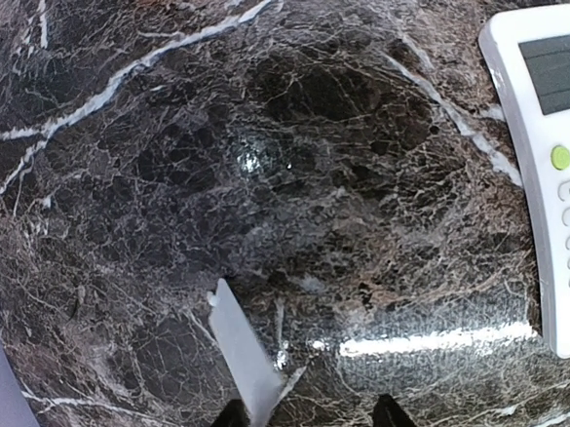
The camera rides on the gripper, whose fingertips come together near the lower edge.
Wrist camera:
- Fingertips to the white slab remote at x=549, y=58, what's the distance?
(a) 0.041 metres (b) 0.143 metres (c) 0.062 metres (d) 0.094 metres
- (b)
